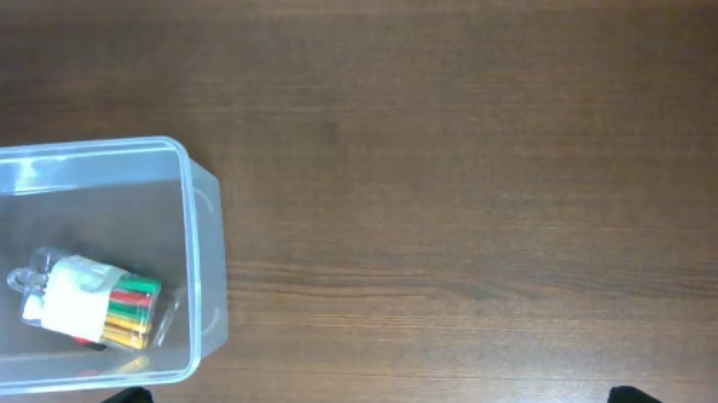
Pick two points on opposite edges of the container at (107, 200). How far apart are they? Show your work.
Actual size ≈ 18.9 cm
Endpoints: (62, 144), (77, 390)
Apparent size = √((77 − 62)² + (390 − 144)²) = 246 px
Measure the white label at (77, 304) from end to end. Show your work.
Actual size ≈ 6.6 cm
Endpoints: (69, 334), (91, 260)
Apparent size = √((91 − 69)² + (334 − 260)²) = 77 px
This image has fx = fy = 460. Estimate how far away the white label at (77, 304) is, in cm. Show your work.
Depth = focal length × actual size / apparent size = 460 × 6.6 / 77 = 39.4 cm
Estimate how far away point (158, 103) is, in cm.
45.6
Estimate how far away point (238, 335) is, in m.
0.440
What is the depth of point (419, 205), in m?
0.439
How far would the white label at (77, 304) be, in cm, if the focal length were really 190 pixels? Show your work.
Depth = focal length × actual size / apparent size = 190 × 6.6 / 77 = 16.3 cm
